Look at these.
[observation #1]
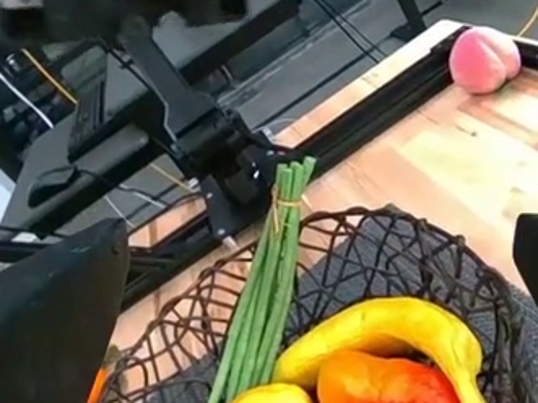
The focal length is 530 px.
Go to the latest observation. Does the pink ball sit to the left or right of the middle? right
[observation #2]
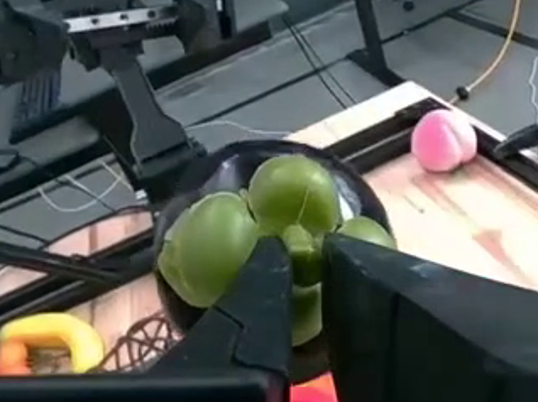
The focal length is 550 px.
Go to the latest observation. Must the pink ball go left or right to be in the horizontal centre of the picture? left
